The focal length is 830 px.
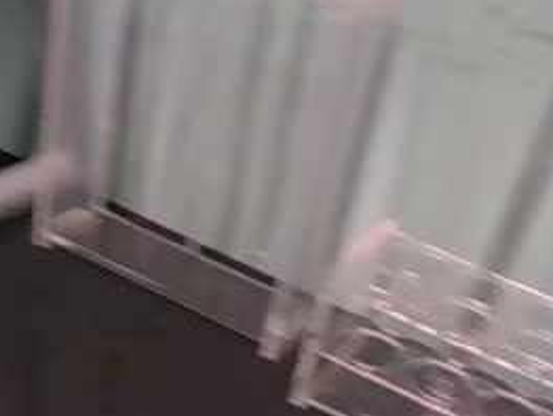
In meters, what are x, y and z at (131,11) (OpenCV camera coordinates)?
(-0.080, -0.109, 0.478)

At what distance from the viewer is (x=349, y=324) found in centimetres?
42.4

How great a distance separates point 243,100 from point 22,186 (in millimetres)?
144

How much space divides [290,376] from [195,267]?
0.101 metres

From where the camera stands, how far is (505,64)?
1.287 ft

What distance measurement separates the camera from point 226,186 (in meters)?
0.491

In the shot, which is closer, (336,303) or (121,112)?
(336,303)

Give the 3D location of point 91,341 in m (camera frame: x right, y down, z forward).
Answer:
(-0.088, 0.064, 0.402)

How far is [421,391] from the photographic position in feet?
1.314

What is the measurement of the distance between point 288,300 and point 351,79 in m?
0.115

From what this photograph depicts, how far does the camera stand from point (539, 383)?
409 mm

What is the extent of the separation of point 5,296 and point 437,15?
25.4cm

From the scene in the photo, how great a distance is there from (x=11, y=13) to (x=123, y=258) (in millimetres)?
184

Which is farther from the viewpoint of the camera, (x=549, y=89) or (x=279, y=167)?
(x=279, y=167)

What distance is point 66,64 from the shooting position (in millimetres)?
434

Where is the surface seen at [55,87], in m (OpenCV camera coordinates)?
(-0.112, -0.061, 0.437)

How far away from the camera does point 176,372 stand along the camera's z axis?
1.286ft

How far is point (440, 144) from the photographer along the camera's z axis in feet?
1.382

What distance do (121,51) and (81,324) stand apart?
0.524ft

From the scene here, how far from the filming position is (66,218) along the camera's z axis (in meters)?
0.481
